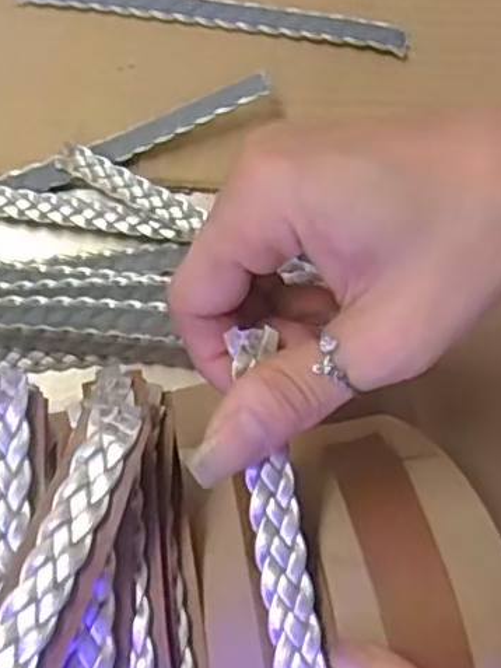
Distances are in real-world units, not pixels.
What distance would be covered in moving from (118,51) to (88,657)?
246 mm

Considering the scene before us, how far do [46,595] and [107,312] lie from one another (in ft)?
0.48

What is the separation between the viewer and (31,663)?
17.6cm

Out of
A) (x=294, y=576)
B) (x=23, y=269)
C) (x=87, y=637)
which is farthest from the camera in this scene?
(x=23, y=269)

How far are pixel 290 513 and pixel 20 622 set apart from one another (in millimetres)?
75

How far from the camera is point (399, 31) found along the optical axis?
34.3 centimetres

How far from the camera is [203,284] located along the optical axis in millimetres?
212

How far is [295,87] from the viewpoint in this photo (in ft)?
1.12

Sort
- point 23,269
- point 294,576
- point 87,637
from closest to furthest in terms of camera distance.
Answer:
point 87,637
point 294,576
point 23,269

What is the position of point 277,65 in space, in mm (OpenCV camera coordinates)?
(11, -117, 340)

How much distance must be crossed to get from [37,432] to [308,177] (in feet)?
0.31

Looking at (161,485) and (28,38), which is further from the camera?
(28,38)

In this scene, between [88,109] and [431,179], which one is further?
[88,109]

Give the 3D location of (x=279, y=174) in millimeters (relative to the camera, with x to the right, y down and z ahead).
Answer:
(7, -40, 197)

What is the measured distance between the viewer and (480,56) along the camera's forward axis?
347 millimetres

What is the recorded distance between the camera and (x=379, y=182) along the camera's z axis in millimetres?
197

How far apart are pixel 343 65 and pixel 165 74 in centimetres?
7.7

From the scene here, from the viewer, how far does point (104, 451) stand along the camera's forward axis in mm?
198

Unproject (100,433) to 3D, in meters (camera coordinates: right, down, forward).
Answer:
(-0.039, 0.025, 0.200)

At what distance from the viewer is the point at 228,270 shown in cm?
20.9

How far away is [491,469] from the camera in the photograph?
33.9cm

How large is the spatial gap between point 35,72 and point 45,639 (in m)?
0.24

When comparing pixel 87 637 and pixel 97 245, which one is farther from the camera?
pixel 97 245
